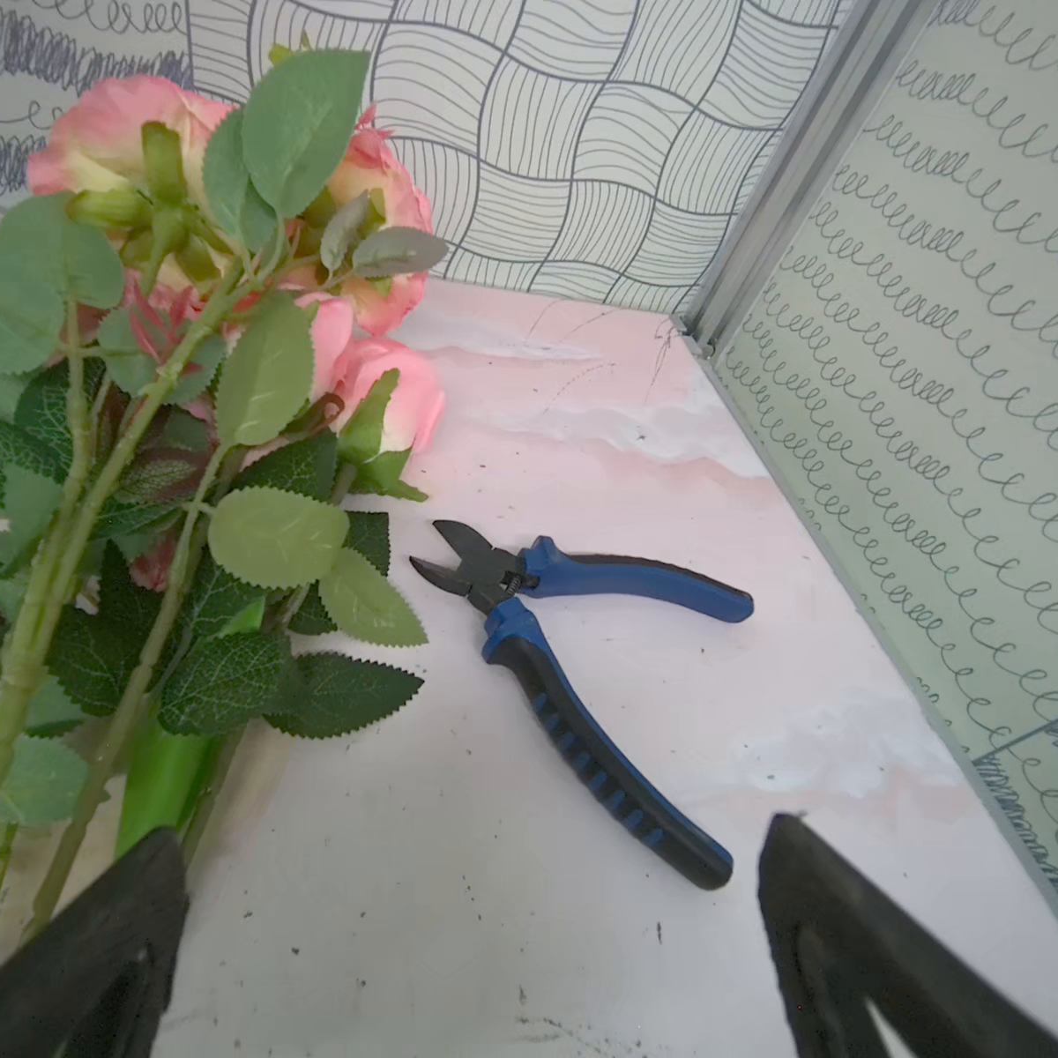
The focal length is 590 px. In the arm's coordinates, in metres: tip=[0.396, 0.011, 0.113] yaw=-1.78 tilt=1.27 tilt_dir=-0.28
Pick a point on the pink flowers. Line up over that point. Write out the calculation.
Pink flowers: pixel (167, 429)
Going straight down, the gripper lands at: (381, 982)
Gap right in the picture: about -0.092 m
Gap up in the picture: about 0.121 m
Picture right, in the arm's axes = (cos(yaw), sin(yaw)) = (cos(-1.78), sin(-1.78)) = (-0.208, -0.978)
Picture up, in the arm's axes = (-sin(yaw), cos(yaw)) = (0.978, -0.208)
Move = gap right * picture right + gap up * picture up = -0.092 * (-0.208, -0.978) + 0.121 * (0.978, -0.208) = (0.137, 0.065) m
Goal = tip + move = (0.396, 0.011) + (0.137, 0.065) = (0.533, 0.076) m
Length of the move = sqrt(0.137^2 + 0.065^2) = 0.152 m
Lined up already (within 0.02 m)? 0.152 >= 0.02, so no
